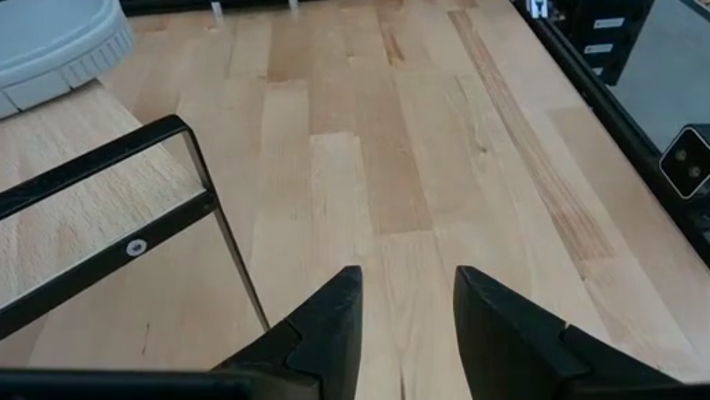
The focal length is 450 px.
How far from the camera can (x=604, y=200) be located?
1.195 feet

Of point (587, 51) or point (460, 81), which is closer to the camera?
point (460, 81)

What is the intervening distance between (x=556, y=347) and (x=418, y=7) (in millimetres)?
630

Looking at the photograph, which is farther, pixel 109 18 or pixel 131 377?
pixel 109 18

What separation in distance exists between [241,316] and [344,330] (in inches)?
9.62

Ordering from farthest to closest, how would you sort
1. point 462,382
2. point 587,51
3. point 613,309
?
point 587,51, point 613,309, point 462,382

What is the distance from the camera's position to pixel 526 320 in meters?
0.074

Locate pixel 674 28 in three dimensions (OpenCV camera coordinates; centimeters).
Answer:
(157.4, -84.5, 217.4)

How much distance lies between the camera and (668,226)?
0.344 meters

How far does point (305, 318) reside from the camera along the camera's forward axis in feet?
0.247

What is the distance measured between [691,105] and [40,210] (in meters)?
2.171

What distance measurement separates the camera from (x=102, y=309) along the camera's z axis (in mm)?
312

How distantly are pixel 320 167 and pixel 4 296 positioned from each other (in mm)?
279

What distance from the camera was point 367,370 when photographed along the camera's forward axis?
0.274 m

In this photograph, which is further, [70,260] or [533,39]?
[533,39]

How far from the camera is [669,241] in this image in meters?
0.333

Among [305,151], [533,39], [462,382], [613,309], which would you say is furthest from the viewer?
[533,39]

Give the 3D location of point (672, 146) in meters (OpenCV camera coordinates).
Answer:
(0.252, -0.043, 0.349)

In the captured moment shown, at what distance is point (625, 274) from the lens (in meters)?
0.315

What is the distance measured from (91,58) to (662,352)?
0.372 m

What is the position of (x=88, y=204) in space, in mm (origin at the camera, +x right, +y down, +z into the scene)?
(-108, 2, 179)

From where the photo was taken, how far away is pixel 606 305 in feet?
0.977

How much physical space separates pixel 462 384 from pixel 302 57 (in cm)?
41.8
